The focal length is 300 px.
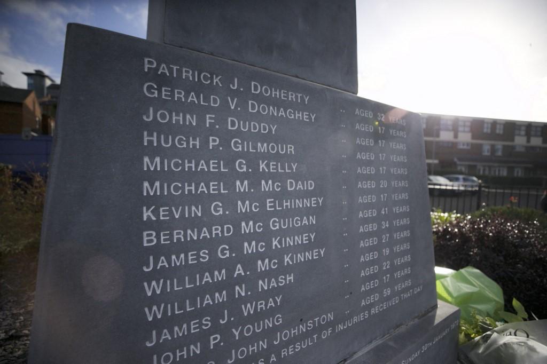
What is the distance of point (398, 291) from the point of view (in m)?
2.38

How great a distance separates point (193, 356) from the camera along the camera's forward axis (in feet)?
4.43

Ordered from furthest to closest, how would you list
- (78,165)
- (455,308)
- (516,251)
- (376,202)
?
1. (516,251)
2. (455,308)
3. (376,202)
4. (78,165)

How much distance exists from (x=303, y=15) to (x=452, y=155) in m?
47.2

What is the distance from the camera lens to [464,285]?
3.12 m

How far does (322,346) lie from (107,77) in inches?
72.2

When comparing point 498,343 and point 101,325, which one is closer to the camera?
point 101,325

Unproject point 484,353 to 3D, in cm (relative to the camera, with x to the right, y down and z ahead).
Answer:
(163, 133, 232)

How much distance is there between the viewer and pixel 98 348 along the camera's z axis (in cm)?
113

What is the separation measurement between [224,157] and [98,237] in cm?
62

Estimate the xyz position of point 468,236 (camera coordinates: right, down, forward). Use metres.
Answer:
(2.95, 0.83, 4.54)

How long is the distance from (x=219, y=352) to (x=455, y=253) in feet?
13.8

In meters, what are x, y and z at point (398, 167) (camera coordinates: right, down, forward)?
(1.03, -0.12, 2.47)

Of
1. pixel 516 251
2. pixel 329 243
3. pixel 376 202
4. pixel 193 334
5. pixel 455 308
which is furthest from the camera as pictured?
pixel 516 251

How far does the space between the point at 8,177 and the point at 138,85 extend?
631 centimetres

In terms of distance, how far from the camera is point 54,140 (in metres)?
1.09

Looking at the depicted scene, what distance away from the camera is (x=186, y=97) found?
135 cm

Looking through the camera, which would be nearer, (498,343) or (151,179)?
(151,179)

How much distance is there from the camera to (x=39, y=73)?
151 feet

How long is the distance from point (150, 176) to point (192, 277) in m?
0.48

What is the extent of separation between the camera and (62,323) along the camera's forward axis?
3.53 ft

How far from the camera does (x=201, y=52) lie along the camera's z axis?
1.52 meters

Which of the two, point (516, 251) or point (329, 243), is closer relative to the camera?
point (329, 243)
